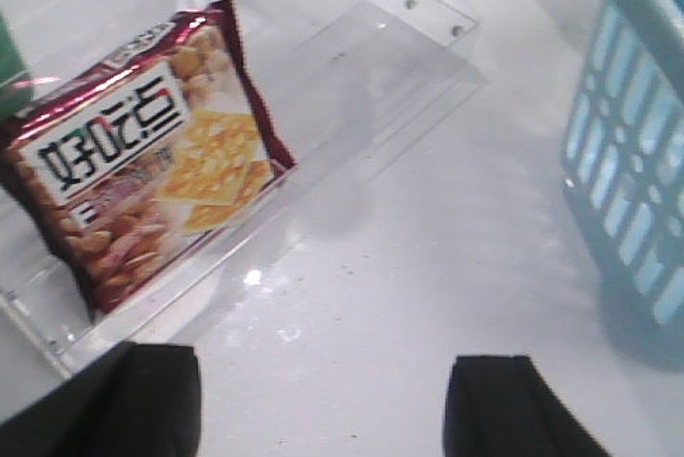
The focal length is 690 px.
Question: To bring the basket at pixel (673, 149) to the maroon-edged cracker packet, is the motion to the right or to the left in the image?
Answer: Left.

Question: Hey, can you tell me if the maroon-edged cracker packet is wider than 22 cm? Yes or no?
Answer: No.

